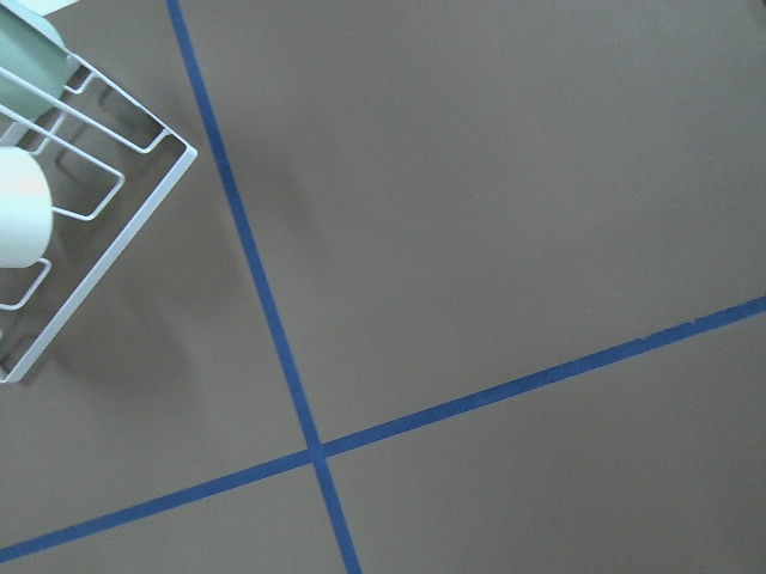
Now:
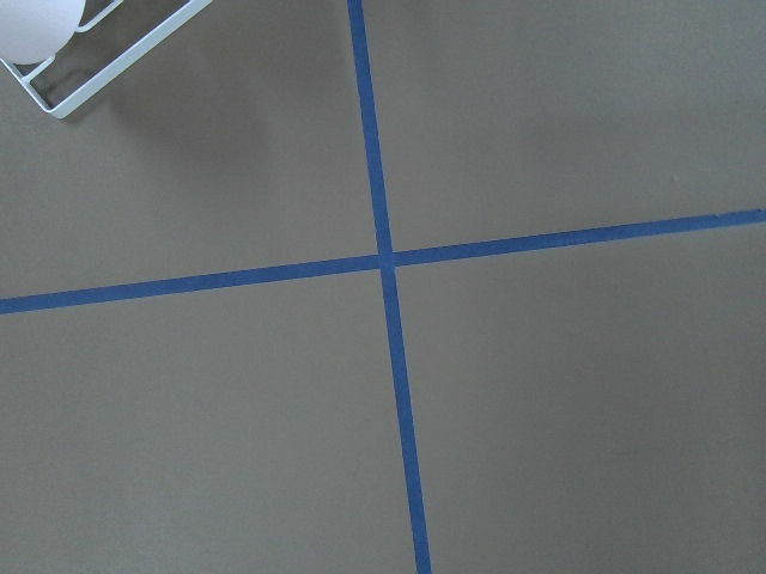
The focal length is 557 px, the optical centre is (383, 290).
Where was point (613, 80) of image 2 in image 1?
[499, 230]
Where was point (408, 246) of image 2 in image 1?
[335, 435]
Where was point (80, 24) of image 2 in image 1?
[20, 297]
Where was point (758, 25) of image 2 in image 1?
[636, 138]
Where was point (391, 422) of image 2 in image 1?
out of view
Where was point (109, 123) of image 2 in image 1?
[55, 377]
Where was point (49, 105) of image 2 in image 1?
[7, 372]
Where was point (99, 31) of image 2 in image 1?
[37, 299]
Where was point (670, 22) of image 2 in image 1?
[544, 159]
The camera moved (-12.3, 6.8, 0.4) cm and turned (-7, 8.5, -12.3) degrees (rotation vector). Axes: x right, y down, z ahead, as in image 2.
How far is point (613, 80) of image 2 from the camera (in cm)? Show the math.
Match in image 1: (499, 230)
Lens distortion: small
Without the rotation = (499, 230) rotated by (7, -8.5, 12.3) degrees = (434, 180)
Disparity in x = 434 - 613 = -179 px
Pixels from centre = 434 - 383 = 51 px
Depth = (focal length * move right - pixels from centre * move ahead) / disparity = (557 * (-12.3) - 51 * 0.4) / (-179) = (-6851.1 - 20.4) / (-179) = -6871.5 / (-179) = 38.4 cm
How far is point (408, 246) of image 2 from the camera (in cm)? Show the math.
Match in image 1: (335, 435)
Lens distortion: small
Without the rotation = (335, 435) rotated by (7, -8.5, 12.3) degrees = (230, 345)
Disparity in x = 230 - 408 = -178 px
Pixels from centre = 230 - 383 = -153 px
Depth = (focal length * move right - pixels from centre * move ahead) / disparity = (557 * (-12.3) - (-153) * 0.4) / (-178) = (-6851.1 - (-61.2)) / (-178) = -6789.9 / (-178) = 38.1 cm
